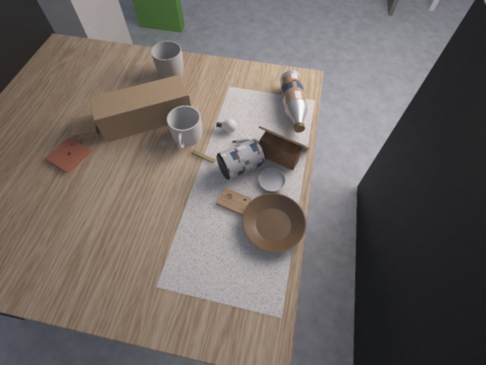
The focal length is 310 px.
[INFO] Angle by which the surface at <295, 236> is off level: 35°
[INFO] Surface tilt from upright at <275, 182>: 90°
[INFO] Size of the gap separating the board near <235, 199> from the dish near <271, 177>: 1.6 inches
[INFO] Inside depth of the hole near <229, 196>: 0.2 inches
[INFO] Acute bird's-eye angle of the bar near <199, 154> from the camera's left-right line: 28°
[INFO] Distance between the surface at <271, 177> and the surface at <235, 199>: 4.6 inches
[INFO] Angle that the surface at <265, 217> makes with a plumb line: 90°
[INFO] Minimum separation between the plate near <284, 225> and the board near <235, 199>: 0.5 inches
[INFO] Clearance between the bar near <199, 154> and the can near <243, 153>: 0.8 inches
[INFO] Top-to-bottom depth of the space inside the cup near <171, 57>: 3.3 inches
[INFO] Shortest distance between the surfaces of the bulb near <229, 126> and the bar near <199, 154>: 3.7 inches
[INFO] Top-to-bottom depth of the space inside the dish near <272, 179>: 0.3 inches
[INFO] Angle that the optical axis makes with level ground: 59°
